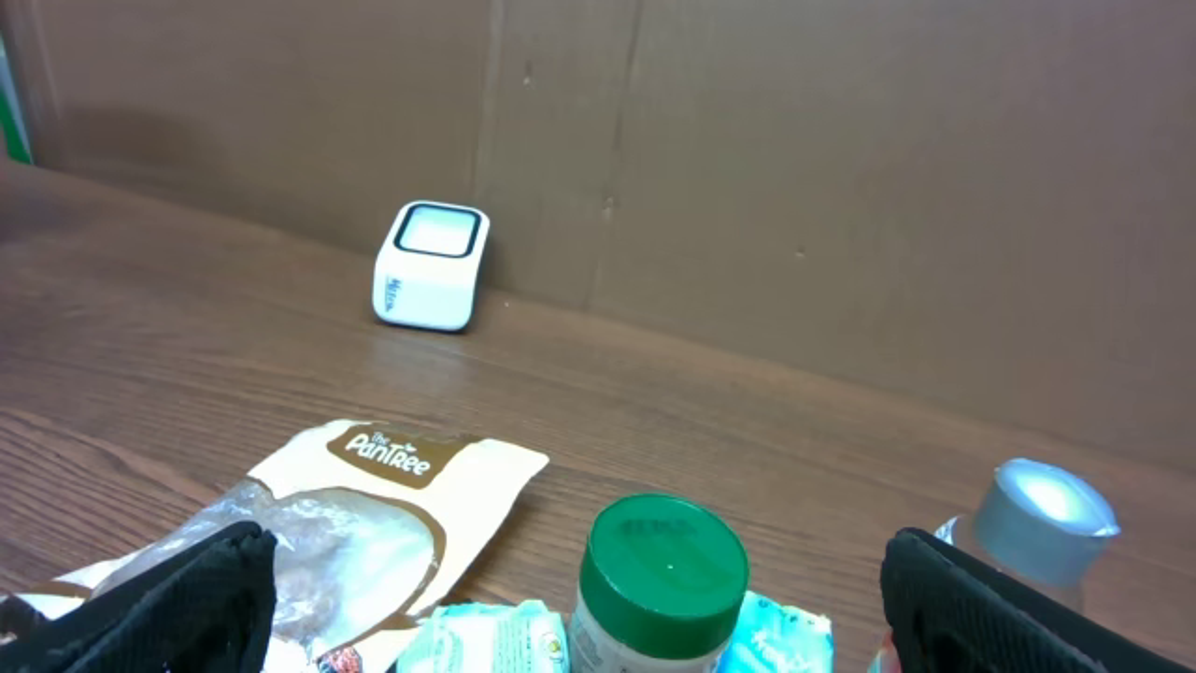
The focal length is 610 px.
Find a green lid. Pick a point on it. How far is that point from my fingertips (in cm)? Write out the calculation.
Where the fingertips would meet: at (591, 555), depth ≈ 9.5 cm
Green lid: at (666, 569), depth ≈ 23.1 cm
Ahead = object depth − fingertip depth = 23.1 − 9.5 = 13.6 cm
Right of the fingertips ≈ 2.8 cm
Down from the fingertips ≈ 5.5 cm
Distance = √(ahead² + right² + down²) = √(13.6² + 2.8² + 5.5²) = 14.9 cm
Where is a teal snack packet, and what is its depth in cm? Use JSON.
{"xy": [782, 642], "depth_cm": 27.6}
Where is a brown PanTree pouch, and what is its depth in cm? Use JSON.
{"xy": [380, 498], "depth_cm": 31.1}
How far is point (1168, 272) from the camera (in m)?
0.49
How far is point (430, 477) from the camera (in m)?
0.33
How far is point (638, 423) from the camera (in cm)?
47.2
